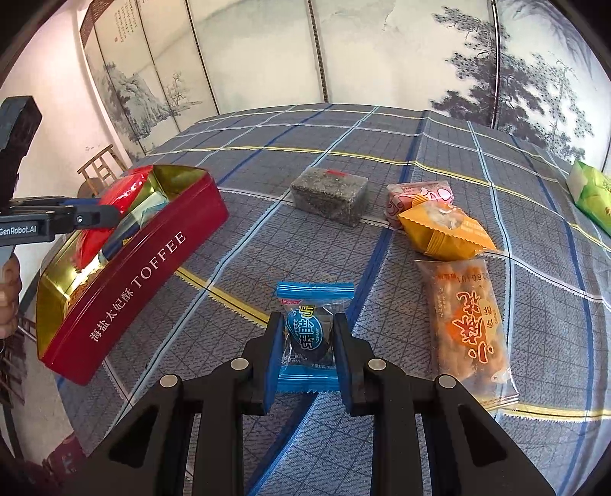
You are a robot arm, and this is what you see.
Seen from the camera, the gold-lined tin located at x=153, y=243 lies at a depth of 15.5cm.
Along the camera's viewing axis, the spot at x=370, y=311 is 13.2cm out.
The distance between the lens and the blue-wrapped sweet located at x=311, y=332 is 10.7cm.
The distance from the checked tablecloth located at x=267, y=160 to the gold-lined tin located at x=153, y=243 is 19.3cm.
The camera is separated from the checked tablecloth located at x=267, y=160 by 29.0cm.
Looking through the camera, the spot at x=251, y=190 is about 24.2cm away.
